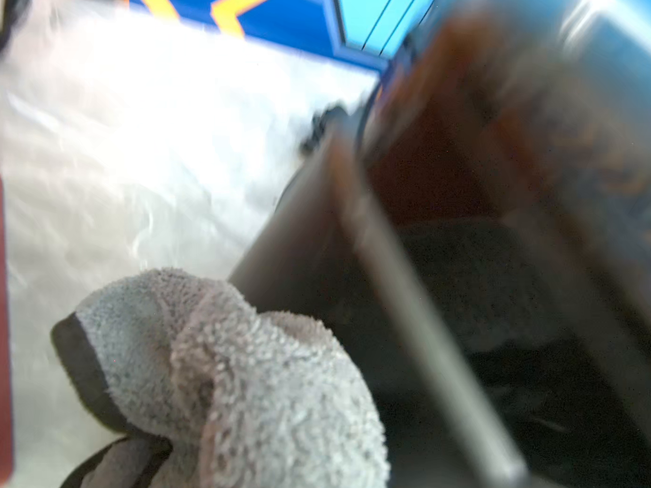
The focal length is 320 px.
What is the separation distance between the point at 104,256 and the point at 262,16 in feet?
1.189

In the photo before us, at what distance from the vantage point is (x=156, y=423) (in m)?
0.064

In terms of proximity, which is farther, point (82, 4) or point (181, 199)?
point (82, 4)

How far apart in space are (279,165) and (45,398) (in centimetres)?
25.8

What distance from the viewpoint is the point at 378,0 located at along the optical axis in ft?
1.515

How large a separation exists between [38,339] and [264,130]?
263 millimetres

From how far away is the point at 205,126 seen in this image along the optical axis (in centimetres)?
31.7

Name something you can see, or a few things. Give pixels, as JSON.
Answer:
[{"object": "grey cloth", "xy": [234, 389]}]

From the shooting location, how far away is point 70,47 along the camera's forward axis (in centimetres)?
28.0

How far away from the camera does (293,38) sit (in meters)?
0.463

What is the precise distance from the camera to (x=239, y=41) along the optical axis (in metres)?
0.399

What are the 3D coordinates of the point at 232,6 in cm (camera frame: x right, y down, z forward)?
(-11.8, -27.9, 39.9)

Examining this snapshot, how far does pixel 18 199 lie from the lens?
20.9cm

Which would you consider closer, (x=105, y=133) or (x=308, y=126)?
(x=105, y=133)

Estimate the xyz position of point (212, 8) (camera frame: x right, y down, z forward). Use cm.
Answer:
(-14.1, -27.4, 39.4)

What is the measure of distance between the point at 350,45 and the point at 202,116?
0.987 ft

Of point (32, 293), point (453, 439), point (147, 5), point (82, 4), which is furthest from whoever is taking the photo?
point (147, 5)

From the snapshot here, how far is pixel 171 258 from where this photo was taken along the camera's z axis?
0.243 m
